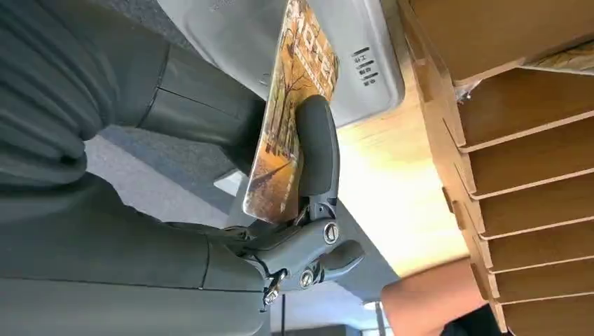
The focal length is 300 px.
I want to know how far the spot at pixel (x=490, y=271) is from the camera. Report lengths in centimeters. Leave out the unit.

16

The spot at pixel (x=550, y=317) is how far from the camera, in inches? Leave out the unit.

7

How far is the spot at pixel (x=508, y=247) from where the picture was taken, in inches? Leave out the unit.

6

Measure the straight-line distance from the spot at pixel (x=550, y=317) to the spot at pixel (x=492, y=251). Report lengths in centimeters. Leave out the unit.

7

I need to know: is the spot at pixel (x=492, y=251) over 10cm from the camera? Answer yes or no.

Yes.

